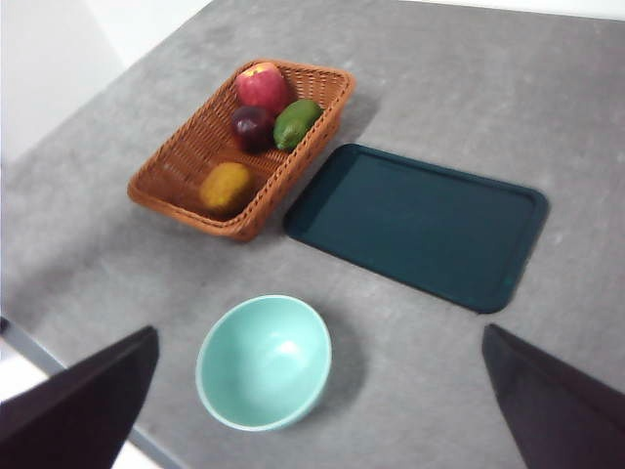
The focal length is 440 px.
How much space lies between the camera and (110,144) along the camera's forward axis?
0.713m

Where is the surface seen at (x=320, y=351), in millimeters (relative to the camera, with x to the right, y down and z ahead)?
(0, 109, 408)

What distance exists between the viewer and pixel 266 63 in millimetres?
613

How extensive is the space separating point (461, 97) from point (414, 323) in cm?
34.1

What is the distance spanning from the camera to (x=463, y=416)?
371 mm

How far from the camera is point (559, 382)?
88mm

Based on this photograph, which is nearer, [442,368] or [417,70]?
[442,368]

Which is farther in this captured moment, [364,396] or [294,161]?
[294,161]

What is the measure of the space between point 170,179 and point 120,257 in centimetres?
11.8

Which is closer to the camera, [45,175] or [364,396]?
[364,396]

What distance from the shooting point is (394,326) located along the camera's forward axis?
1.413 feet

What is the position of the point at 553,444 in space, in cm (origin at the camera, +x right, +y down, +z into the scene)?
(4.8, 4.4, 9.2)

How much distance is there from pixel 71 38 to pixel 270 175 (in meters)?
1.161

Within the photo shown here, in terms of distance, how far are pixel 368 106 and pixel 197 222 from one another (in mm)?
306

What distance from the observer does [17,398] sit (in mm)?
84

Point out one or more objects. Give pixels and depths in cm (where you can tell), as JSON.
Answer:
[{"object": "empty teal bowl", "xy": [264, 362], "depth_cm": 43.0}, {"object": "dark purple fruit", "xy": [251, 126], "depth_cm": 56.7}, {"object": "dark teal rectangular plate", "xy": [419, 223], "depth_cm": 49.2}, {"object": "red apple", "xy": [262, 85], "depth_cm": 59.0}, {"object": "green fruit", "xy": [296, 122], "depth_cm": 55.5}, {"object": "wicker basket", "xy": [166, 194]}]

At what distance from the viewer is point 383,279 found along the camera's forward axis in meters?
0.463

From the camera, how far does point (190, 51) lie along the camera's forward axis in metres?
0.842
